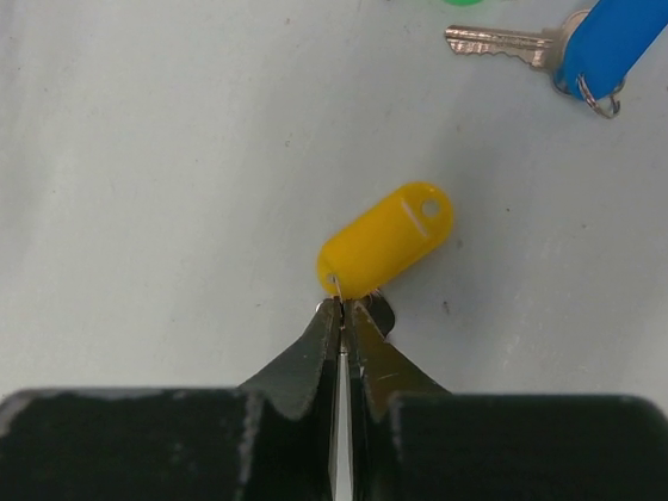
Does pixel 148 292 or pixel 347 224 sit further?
pixel 148 292

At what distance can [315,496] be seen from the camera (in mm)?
64

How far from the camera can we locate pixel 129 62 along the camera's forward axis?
0.175 m

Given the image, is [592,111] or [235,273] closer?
[592,111]

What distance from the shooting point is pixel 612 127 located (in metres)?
0.132

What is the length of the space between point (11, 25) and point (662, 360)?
10.32 inches

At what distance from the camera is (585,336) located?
0.447ft

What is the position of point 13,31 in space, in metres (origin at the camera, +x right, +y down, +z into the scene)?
(-0.128, -0.088, 0.190)

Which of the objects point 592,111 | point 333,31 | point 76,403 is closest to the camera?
point 76,403

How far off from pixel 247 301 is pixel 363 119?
74 mm

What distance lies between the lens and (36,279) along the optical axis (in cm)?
19.3

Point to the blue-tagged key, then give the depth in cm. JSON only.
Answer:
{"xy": [628, 23], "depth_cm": 11.9}

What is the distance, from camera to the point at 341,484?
0.331 feet

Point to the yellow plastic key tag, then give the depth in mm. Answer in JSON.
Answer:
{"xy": [384, 241], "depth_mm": 145}

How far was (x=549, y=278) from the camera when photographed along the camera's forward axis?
0.138 m

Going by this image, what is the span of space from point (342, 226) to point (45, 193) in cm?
12.4

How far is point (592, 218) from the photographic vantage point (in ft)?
0.440

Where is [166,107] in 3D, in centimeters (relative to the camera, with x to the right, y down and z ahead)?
(-6.1, -5.2, 17.2)

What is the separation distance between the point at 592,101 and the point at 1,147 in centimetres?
21.8
